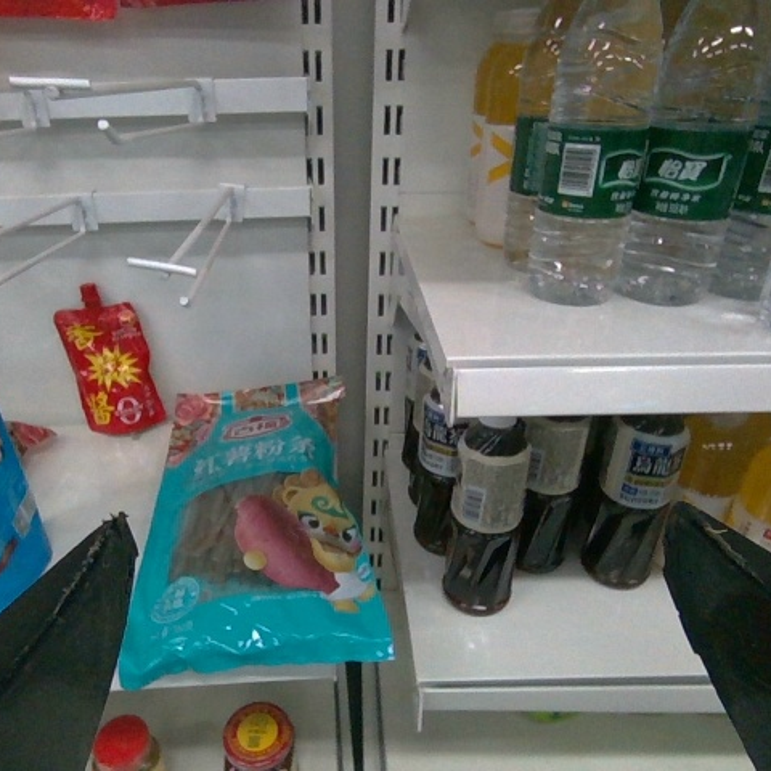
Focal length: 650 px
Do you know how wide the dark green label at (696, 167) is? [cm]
5.8

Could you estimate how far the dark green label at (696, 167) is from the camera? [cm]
40.4

